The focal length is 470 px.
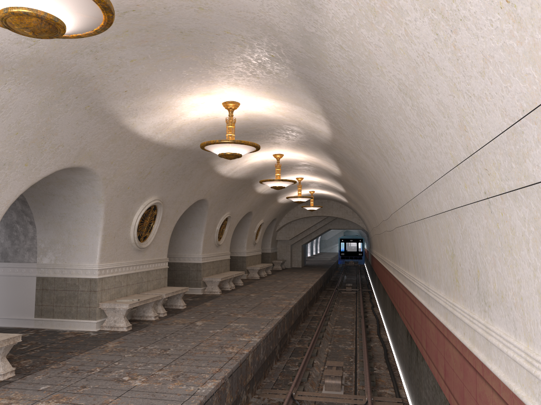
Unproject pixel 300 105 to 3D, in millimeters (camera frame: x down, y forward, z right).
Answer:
(-1463, 7070, 458)

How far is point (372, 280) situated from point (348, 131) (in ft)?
76.0

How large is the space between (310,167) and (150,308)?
6.68 meters

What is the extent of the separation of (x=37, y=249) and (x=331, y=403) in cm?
623

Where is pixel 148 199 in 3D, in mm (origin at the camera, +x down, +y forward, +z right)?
(-63, 10162, -2641)

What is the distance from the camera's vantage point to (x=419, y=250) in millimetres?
5755

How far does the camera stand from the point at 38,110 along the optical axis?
5.79 meters

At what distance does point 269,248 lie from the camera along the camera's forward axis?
26468 millimetres

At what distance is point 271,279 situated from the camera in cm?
2006

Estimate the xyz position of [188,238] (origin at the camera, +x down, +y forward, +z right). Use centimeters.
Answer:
(114, 1479, -259)

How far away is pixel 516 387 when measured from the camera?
232 cm

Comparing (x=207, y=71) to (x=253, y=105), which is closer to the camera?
(x=207, y=71)

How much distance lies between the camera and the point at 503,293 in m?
2.51

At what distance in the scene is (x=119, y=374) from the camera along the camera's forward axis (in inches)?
235

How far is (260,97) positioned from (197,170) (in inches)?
169

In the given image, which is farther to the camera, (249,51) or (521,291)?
(249,51)

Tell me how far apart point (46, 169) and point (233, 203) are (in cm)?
969

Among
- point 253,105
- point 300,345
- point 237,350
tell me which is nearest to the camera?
point 237,350

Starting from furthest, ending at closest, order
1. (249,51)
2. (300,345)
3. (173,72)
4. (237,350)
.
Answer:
(300,345)
(237,350)
(173,72)
(249,51)

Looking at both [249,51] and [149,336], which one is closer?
[249,51]

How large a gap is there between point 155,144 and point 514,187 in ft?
24.4

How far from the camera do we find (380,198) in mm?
9027

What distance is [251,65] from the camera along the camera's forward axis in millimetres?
5912
